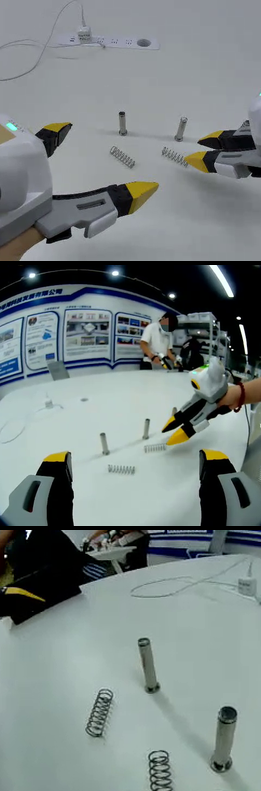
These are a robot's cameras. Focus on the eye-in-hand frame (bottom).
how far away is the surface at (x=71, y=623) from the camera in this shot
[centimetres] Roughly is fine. 47
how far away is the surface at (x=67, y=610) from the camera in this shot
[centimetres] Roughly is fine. 56
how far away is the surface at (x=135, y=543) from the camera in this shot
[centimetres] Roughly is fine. 239
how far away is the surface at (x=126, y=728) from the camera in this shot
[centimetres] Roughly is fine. 20
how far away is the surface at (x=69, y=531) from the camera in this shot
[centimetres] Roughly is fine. 406
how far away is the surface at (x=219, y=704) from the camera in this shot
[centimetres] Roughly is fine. 20
